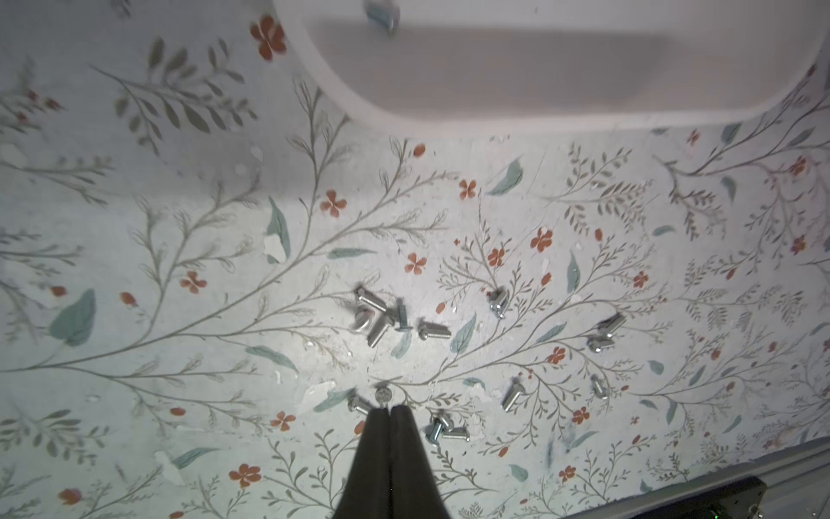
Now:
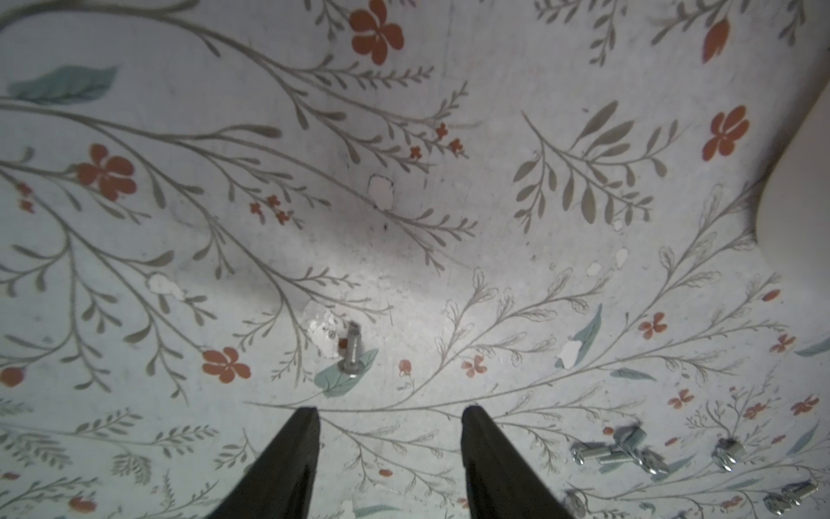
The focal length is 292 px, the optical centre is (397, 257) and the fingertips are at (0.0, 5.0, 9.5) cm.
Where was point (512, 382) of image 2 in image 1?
[240, 288]
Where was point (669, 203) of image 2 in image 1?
[265, 100]
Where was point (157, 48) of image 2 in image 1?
out of view
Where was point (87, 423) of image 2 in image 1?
out of view
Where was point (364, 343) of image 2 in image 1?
[77, 286]
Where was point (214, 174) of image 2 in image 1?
out of view
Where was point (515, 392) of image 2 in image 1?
[249, 297]
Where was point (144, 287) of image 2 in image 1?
out of view
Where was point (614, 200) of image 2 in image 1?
[215, 110]
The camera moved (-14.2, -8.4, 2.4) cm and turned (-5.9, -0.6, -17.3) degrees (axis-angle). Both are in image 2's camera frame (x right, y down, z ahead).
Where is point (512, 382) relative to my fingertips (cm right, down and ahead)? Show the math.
In image 1: (240, 288)
Lens distortion: small
Without the rotation = (240, 288) rotated by (5.9, 0.6, 17.3) degrees = (246, 211)
Shift in x = 246 - 512 = -266 px
Pixels from centre = 246 - 397 = -151 px
Depth = (focal length * move right - pixels from centre * move ahead) / shift = (292 * (-14.2) - (-151) * 2.4) / (-266) = (-4146.4 - (-362.4)) / (-266) = -3784 / (-266) = 14.2 cm
Right of the camera ≈ 5.7 cm
Down from the camera ≈ 5.7 cm
From the fingertips = (right, down, depth) - fingertips = (5.7, 5.7, 14.2) - (0.0, 5.0, 9.5) = (5.7, 0.7, 4.7) cm
Would closing now pinch that exact spot? no
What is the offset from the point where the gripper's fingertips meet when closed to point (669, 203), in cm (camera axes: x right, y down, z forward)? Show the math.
In image 1: (265, 100)
Lens distortion: small
Without the rotation = (265, 100) rotated by (5.9, 0.6, 17.3) degrees = (320, 25)
Shift in x = 320 - 669 = -349 px
Pixels from centre = 320 - 397 = -77 px
Depth = (focal length * move right - pixels from centre * move ahead) / shift = (292 * (-14.2) - (-77) * 2.4) / (-349) = (-4146.4 - (-184.8)) / (-349) = -3961.6 / (-349) = 11.4 cm
Right of the camera = (x - centre x) * depth / focal length = (669 - 397) * 11.4 / 292 = 10.6 cm
Down from the camera = (y - centre y) * depth / focal length = (203 - 257) * 11.4 / 292 = -2.1 cm
From the fingertips = (right, down, depth) - fingertips = (10.6, -2.1, 11.4) - (0.0, 5.0, 9.5) = (10.6, -7.1, 1.9) cm
Would closing now pinch that exact spot? no
